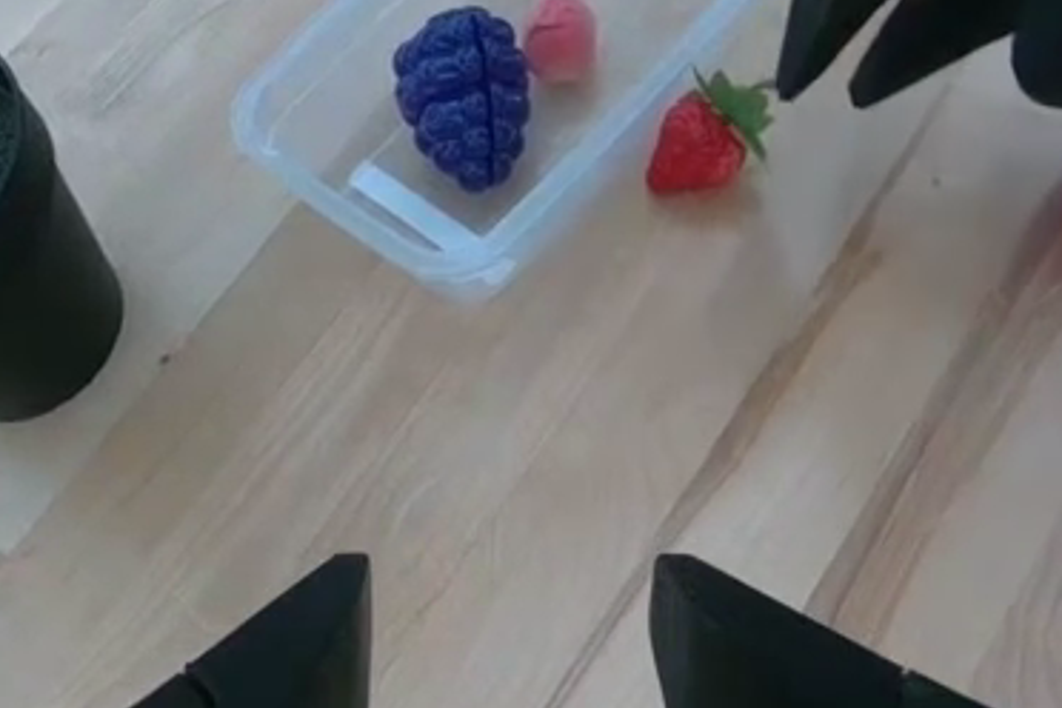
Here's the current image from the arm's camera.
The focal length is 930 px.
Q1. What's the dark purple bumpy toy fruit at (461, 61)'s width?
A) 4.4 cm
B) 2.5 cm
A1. A

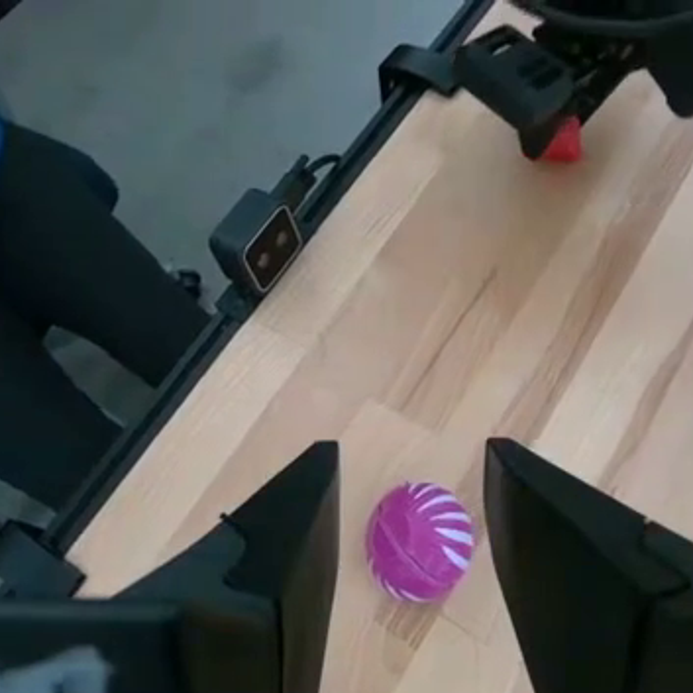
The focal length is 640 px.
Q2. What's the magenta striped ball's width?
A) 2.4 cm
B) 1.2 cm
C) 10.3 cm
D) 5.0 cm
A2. D

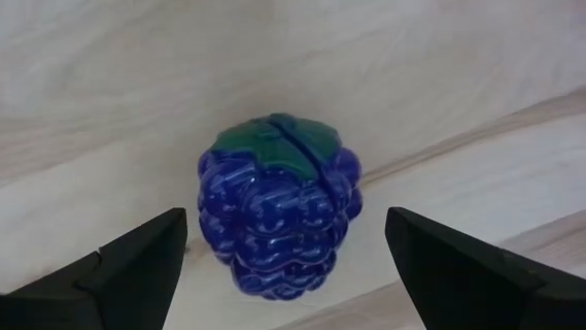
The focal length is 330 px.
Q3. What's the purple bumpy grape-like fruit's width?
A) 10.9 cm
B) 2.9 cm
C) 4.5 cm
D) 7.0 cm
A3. C

